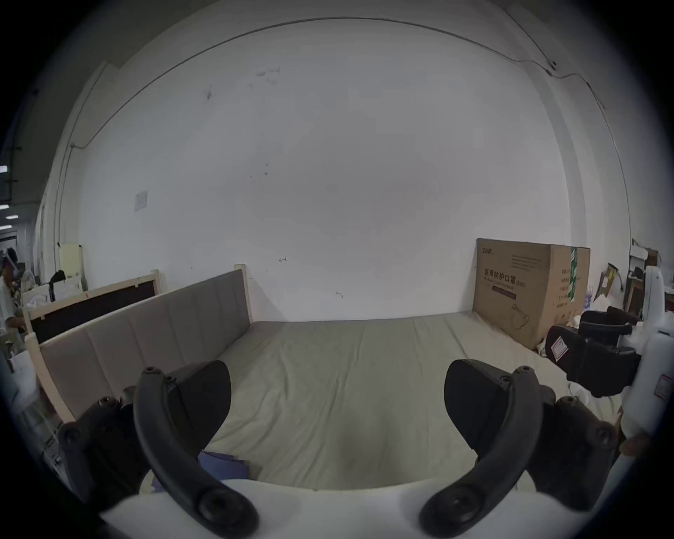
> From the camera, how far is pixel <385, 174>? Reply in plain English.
It's 42 inches away.
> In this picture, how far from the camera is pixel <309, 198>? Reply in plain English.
I'd estimate 44 inches.
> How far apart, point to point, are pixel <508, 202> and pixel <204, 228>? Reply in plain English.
84 inches
